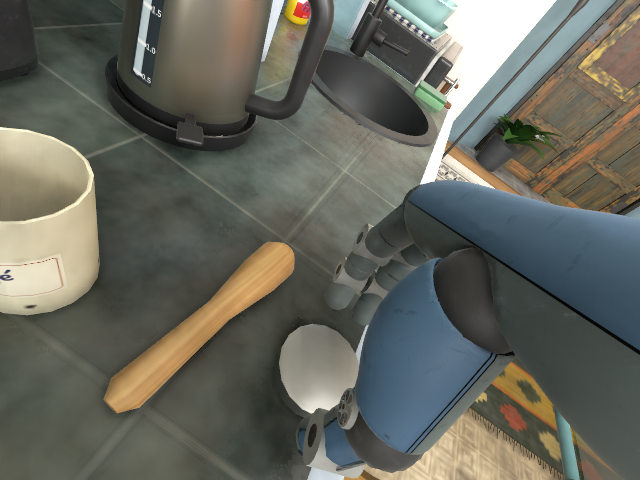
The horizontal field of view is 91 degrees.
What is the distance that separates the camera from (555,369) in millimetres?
75

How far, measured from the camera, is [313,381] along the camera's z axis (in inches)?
10.12

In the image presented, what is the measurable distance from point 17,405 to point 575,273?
0.907 ft

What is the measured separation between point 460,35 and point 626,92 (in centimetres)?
115.8

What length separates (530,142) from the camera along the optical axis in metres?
2.39

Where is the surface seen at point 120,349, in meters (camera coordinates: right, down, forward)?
(-0.141, 0.078, 0.225)

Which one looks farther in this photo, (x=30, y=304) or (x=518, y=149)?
(x=518, y=149)

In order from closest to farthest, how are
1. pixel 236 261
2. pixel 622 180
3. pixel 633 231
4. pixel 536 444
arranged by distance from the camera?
pixel 633 231 < pixel 236 261 < pixel 536 444 < pixel 622 180

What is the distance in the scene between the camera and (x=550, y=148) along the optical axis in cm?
245.3

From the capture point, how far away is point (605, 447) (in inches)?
2.72

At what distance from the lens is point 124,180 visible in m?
0.31

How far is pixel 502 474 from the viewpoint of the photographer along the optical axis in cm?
122.1

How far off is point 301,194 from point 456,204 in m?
0.30

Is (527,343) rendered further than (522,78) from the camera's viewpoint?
No

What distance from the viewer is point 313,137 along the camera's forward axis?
0.53 m

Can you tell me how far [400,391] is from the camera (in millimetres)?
117

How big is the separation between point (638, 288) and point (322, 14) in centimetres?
34.3

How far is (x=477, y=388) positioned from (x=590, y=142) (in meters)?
3.02

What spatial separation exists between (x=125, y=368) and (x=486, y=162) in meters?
2.70

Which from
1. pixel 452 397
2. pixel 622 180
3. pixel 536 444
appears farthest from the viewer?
pixel 622 180

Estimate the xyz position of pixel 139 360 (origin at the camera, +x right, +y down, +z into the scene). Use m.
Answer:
(-0.118, 0.078, 0.207)

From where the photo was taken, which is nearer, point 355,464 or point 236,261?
point 355,464

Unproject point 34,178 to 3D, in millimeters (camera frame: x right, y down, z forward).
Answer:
(-189, -41, 210)
